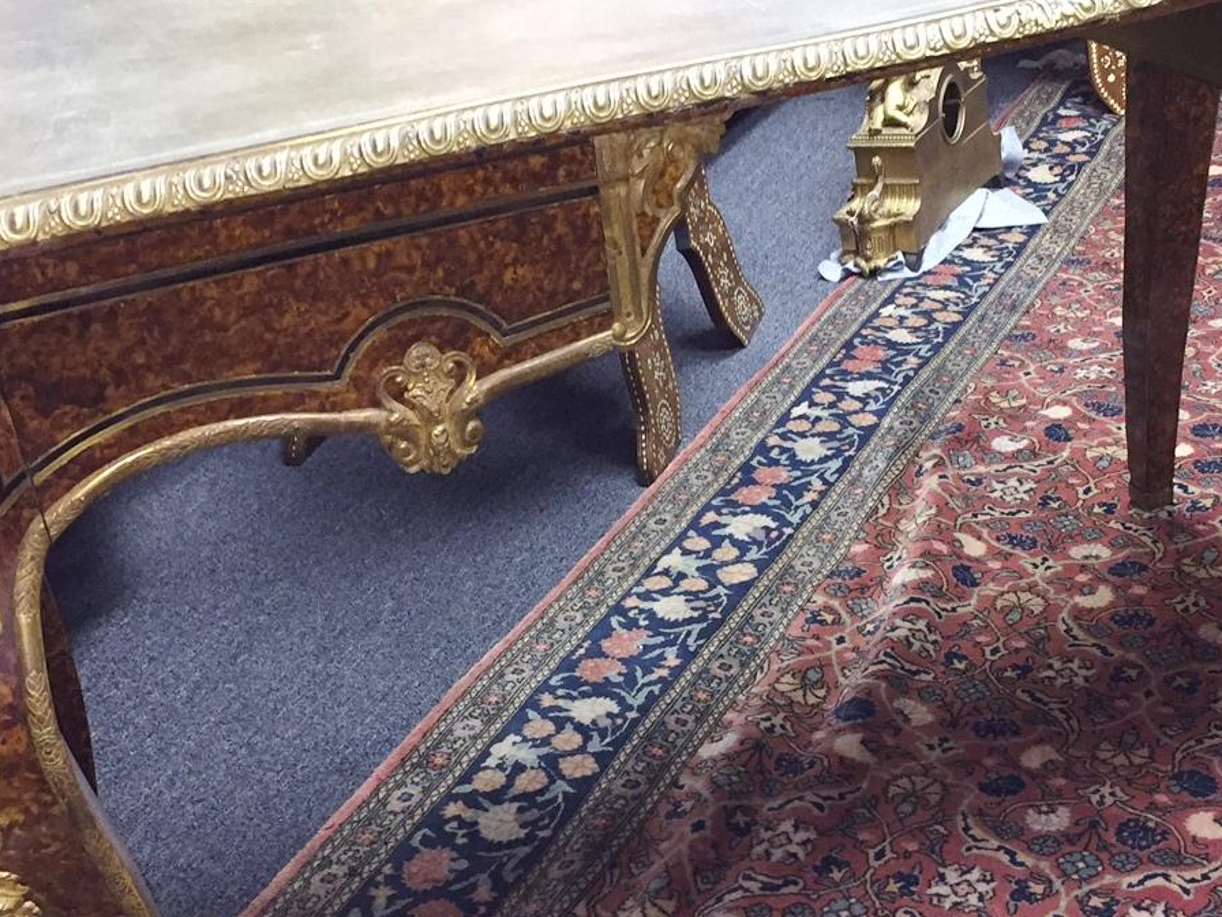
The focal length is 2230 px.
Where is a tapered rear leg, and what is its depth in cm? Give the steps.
Location: (1161, 262)
Edges: (1147, 506), (1169, 75)
Size in pixels = sqrt((1169 - 1147)**2 + (506 - 75)**2) = 432 px
Actual size ~ 42.8 cm
Distance = focal length * actual size / size in pixels = 2230 * 42.8 / 432 = 220.9 cm
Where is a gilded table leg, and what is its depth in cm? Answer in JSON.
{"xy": [30, 794], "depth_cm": 127.6}
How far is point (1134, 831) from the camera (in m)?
1.935
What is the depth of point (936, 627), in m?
2.237
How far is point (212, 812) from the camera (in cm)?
206.2
